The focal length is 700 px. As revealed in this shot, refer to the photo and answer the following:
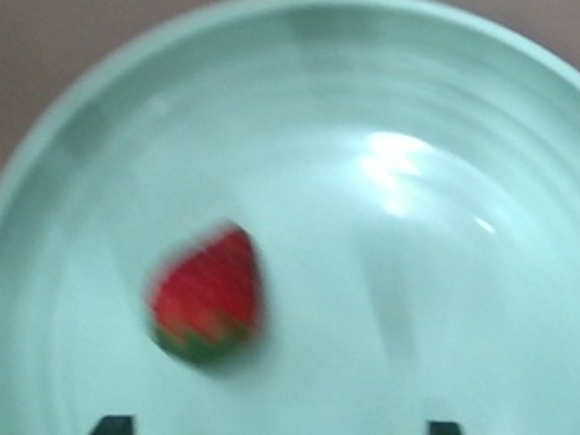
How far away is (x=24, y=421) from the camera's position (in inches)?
7.73

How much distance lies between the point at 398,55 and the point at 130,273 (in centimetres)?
9.5

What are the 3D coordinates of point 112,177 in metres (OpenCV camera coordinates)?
(-0.048, -0.011, 0.192)

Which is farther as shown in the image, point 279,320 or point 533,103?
point 279,320

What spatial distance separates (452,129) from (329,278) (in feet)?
0.171

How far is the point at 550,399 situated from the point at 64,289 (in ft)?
0.444

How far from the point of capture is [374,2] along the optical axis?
0.570 feet

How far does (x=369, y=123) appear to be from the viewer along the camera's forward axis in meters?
0.187

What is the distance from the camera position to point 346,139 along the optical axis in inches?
7.43

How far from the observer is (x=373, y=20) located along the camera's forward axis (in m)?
0.176

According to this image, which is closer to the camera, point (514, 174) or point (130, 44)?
point (514, 174)

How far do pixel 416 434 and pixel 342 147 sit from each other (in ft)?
0.265

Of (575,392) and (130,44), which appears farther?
(130,44)

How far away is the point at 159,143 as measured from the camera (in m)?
0.191

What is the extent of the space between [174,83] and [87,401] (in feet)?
0.303

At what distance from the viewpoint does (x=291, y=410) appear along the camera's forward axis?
0.195 metres

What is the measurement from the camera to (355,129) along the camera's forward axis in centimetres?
18.8

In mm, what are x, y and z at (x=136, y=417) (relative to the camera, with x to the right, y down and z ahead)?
(-43, 57, 200)

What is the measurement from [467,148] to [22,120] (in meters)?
0.131

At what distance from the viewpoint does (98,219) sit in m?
0.195

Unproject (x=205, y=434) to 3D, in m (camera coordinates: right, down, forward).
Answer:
(-0.024, 0.061, 0.198)
